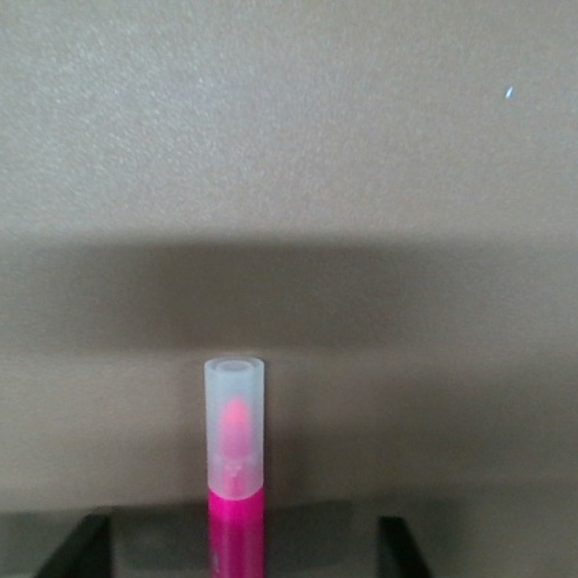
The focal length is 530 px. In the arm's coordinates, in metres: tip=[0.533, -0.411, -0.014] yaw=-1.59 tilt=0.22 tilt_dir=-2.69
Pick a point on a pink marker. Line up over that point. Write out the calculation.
Pink marker: at (234, 549)
Where the gripper would land: (244, 535)
Offset right in the image ≈ -0.003 m
Offset up in the image ≈ 0.007 m (measured in the arm's xy plane; from this camera angle, the point appears below the landing spot)
Image right, in the arm's axes = (cos(yaw), sin(yaw)) = (cos(-1.59), sin(-1.59)) = (-0.019, -1.000)
Image up, in the arm's axes = (-sin(yaw), cos(yaw)) = (1.000, -0.019)
Move = offset right × image right + offset up × image up = -0.003 × (-0.019, -1.000) + 0.007 × (1.000, -0.019) = (0.007, 0.003) m
Goal = tip + move = (0.533, -0.411) + (0.007, 0.003) = (0.540, -0.408) m
Length of the move = √(0.007² + 0.003²) = 0.008 m
Lined up before moving (within 0.02 m)? 0.008 < 0.02, so yes
